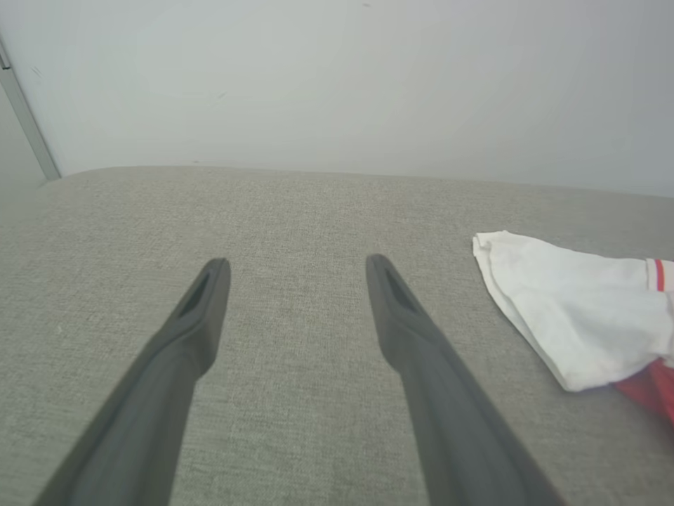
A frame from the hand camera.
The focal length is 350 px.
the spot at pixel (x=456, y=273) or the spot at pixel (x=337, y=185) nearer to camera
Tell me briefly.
The spot at pixel (x=456, y=273) is nearer.
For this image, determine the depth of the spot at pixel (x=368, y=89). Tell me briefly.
0.494 m, roughly.
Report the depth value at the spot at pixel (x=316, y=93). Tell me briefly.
Close to 0.499 m.
